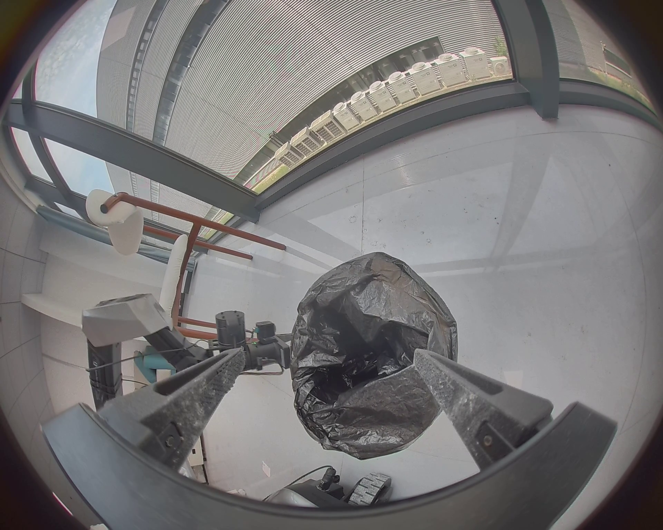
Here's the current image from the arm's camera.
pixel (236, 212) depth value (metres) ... 1.000
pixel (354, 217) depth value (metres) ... 0.582
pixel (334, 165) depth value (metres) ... 0.696
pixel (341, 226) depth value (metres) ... 0.611
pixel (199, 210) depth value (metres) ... 1.156
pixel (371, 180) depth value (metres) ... 0.573
